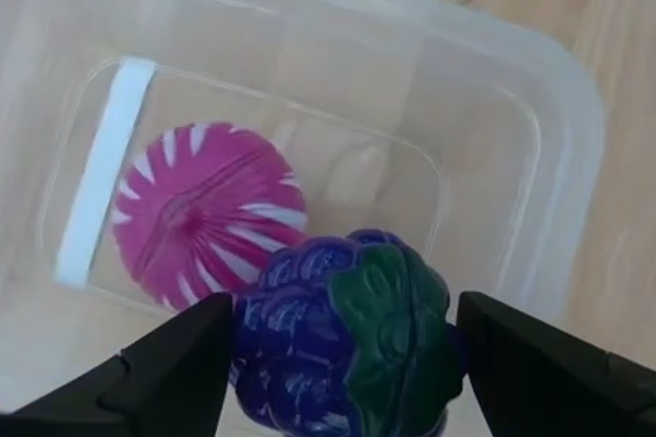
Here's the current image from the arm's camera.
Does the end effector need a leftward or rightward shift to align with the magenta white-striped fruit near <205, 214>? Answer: Left
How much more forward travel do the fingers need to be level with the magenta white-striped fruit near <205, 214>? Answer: Approximately 1.1 inches
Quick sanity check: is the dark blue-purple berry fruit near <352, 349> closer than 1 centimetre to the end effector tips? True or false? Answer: False
